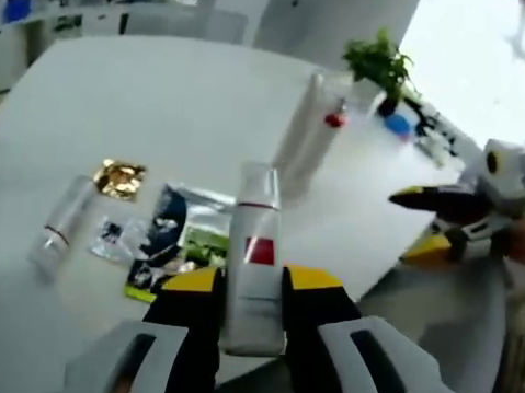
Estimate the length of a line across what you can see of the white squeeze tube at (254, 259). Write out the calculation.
Actual size ≈ 2.6 cm
Endpoints: (226, 259), (280, 259)
Size in pixels = 280 − 226 = 54 px
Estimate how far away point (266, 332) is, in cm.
8.3
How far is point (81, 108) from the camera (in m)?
0.357
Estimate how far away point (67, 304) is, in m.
0.141
